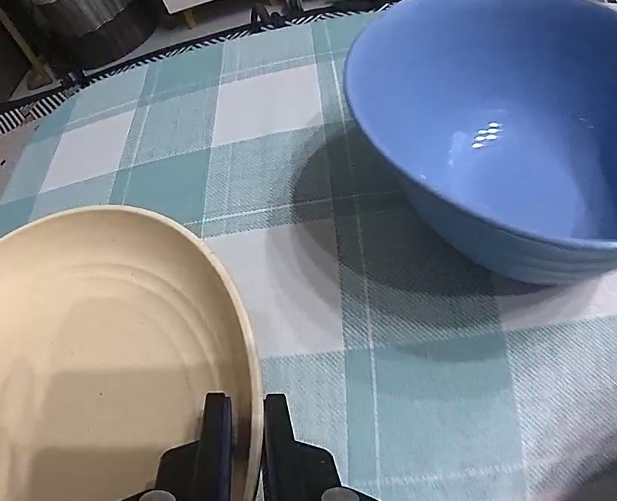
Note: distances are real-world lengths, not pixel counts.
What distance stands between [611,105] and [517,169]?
67 millimetres

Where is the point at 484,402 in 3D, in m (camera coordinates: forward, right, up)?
(0.182, 0.075, -0.061)

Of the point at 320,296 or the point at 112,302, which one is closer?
the point at 112,302

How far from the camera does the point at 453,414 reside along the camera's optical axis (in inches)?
7.18

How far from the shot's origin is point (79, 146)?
350 millimetres

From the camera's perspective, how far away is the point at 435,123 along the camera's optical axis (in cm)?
22.9

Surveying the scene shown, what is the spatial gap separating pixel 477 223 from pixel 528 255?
2.3 cm

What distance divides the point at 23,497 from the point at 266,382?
116 millimetres

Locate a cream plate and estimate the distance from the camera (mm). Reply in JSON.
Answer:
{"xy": [65, 363], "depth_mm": 147}

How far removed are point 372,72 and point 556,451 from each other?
174 millimetres

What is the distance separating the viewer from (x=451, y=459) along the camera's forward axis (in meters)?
0.17

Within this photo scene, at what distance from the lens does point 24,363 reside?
0.15 metres

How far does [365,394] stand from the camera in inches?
7.68

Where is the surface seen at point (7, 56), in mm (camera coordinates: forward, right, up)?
(1400, -1084, 762)

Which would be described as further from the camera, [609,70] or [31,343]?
[609,70]

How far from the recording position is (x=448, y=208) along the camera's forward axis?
0.14m

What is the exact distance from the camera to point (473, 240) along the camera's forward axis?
0.528ft
